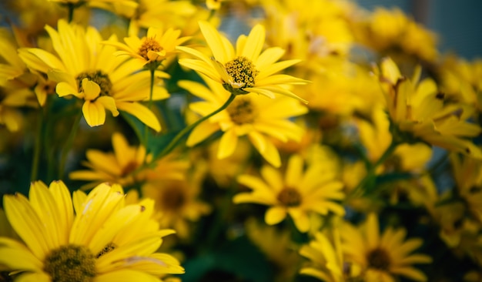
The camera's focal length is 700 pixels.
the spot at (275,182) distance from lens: 371mm
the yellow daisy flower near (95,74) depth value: 295mm
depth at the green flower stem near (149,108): 294mm
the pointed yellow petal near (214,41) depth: 296mm
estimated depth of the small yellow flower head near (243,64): 294mm
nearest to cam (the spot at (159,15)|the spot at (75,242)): the spot at (75,242)
